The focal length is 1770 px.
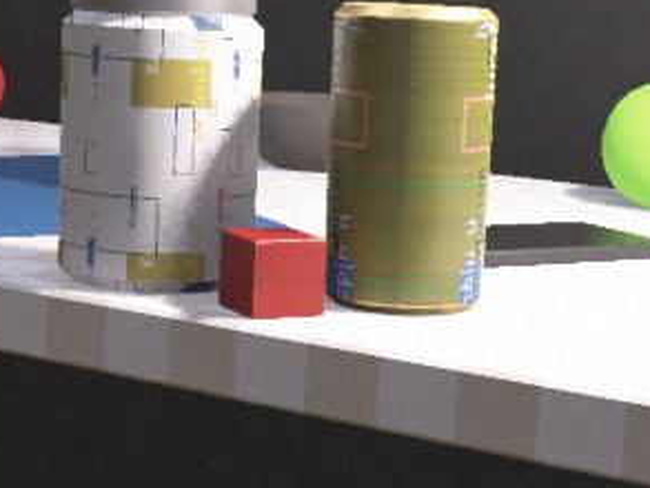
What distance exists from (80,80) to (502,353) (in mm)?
210

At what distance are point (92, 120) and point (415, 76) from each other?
0.134 m

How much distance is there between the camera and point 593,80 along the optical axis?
52.17 inches

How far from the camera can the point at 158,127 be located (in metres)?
0.713

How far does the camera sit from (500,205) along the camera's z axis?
41.80 inches

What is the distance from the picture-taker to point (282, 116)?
1150mm

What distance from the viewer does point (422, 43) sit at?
27.03 inches

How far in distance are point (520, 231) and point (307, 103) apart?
15.61 inches

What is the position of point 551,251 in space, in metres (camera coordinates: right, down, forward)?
(0.108, 0.004, 0.847)

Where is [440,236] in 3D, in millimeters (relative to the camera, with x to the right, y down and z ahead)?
(46, -3, 701)

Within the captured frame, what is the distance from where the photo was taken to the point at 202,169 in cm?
72.1

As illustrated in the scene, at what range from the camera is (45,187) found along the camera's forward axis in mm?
1046

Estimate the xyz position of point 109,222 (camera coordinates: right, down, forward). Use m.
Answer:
(-0.087, -0.009, 0.721)

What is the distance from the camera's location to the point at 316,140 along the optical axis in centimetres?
115.5

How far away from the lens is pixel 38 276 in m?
0.758
